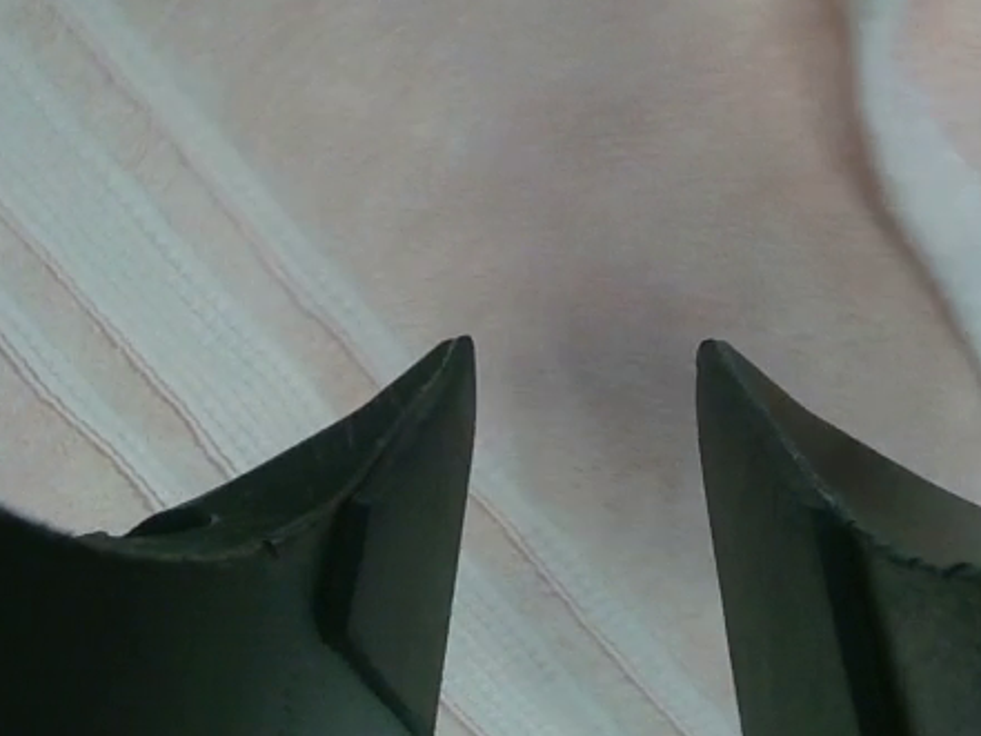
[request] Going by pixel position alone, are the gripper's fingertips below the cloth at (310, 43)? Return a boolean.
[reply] true
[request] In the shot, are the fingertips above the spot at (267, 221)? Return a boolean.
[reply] false
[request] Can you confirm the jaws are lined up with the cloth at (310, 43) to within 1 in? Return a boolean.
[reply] false
